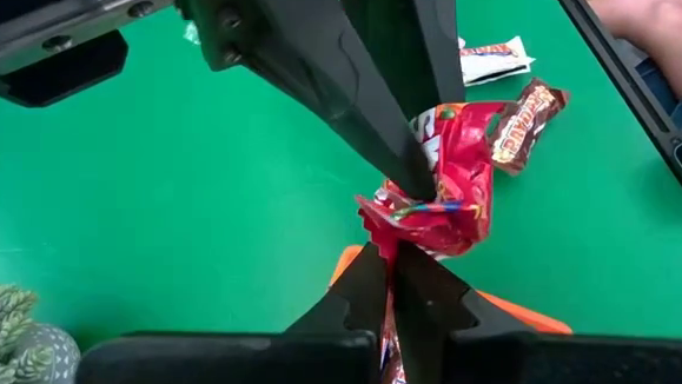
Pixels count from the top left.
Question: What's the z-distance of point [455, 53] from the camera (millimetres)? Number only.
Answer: 110

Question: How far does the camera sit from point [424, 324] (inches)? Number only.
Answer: 3

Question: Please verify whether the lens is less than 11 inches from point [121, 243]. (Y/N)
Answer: N

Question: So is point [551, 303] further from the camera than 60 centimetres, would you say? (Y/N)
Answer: N

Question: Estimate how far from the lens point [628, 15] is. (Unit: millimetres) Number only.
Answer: 455

